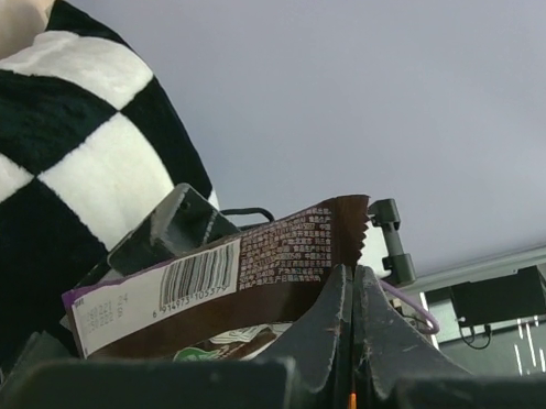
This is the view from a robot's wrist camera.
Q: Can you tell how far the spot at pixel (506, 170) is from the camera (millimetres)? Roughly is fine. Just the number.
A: 869
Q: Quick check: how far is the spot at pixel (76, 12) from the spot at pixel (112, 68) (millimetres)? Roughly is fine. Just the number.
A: 152
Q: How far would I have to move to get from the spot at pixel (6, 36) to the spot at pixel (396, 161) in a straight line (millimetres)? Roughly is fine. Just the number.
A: 631
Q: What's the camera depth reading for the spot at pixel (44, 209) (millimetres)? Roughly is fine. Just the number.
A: 372
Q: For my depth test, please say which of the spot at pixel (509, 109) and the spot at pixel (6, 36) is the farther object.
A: spot at pixel (509, 109)
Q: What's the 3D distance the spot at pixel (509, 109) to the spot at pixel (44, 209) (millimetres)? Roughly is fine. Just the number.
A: 767
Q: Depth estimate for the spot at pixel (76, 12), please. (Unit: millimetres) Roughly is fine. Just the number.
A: 657
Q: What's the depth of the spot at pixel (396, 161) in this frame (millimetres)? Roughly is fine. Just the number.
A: 894
